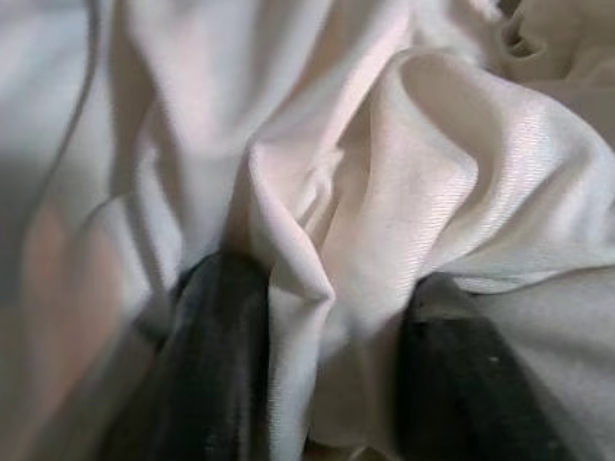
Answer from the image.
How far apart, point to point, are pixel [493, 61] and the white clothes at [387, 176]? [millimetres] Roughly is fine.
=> 47 mm
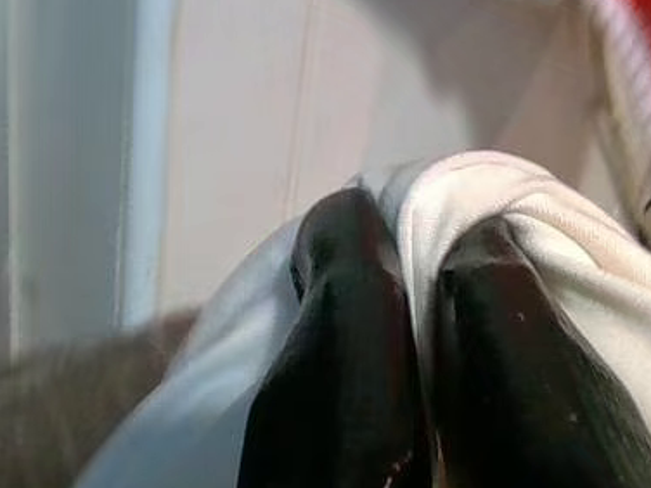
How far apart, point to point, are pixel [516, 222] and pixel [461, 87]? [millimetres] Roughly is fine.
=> 219 mm
